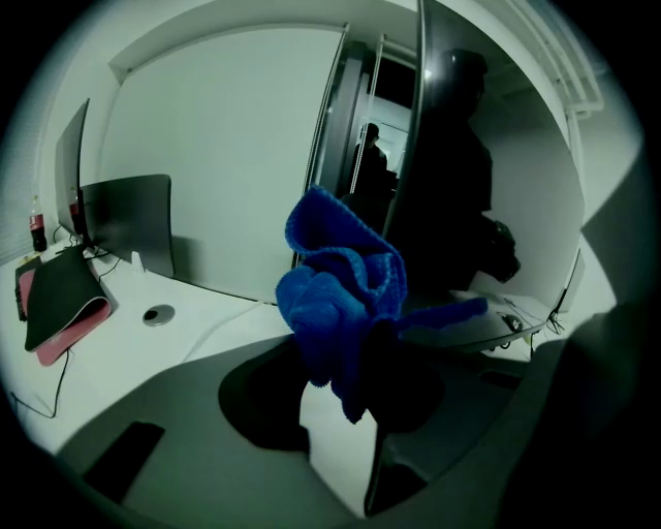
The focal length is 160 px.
Looking at pixel (253, 126) and pixel (205, 285), the camera sits closer to pixel (253, 126).
Of pixel (265, 195) and pixel (337, 313), the one with the larger depth is pixel (265, 195).
The estimated distance from pixel (205, 285) to pixel (331, 117) is 752mm.
The camera is separated from pixel (263, 184) by 406mm.
Of the two, pixel (331, 117) and pixel (277, 329), the one nearest the camera is pixel (277, 329).
Measured point to point, pixel (265, 195) and pixel (337, 313) are 447mm apart.
The 3D distance between pixel (253, 126) and pixel (263, 184) comes to 187mm.
